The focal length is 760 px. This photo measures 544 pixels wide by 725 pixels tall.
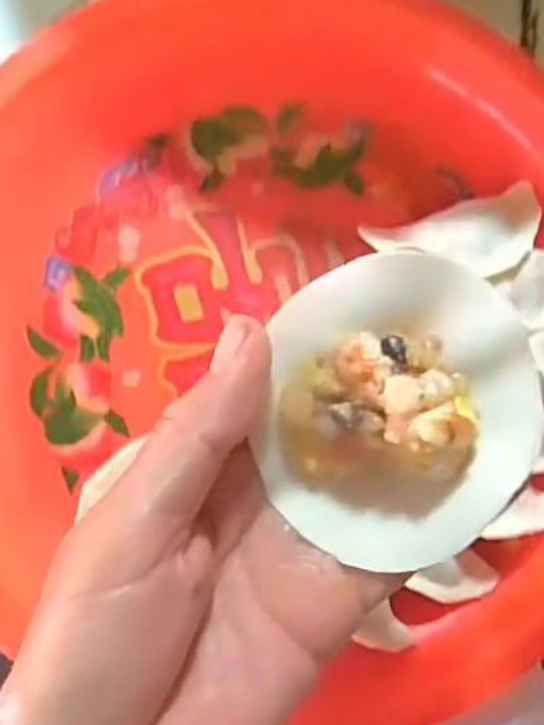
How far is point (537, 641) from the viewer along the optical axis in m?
0.28

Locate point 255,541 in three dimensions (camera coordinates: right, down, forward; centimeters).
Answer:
(-0.4, 4.7, 19.7)

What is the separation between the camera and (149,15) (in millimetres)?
321

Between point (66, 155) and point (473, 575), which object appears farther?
point (66, 155)

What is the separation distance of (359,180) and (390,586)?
0.661ft

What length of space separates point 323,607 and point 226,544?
3.0 cm

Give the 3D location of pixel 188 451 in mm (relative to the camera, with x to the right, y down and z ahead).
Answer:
(-18, 21, 173)

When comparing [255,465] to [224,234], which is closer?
[255,465]

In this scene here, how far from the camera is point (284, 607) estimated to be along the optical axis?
0.19 m

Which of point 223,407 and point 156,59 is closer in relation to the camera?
point 223,407

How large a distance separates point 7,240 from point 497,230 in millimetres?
196

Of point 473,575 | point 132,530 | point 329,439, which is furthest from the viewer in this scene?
point 473,575

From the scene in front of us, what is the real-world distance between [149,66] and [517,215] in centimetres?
16.1

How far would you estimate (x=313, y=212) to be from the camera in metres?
0.33

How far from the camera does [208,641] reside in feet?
0.61

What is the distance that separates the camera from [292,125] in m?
0.34

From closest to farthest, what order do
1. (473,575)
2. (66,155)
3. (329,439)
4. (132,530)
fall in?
1. (132,530)
2. (329,439)
3. (473,575)
4. (66,155)

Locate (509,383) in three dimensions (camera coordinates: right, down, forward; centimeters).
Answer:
(6.1, 0.6, 19.1)

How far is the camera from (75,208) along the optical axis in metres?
0.33

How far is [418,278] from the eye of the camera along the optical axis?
0.19 m

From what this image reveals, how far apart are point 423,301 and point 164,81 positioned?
18.5 centimetres

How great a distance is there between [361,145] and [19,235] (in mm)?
146

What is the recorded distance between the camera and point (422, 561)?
18.3 cm
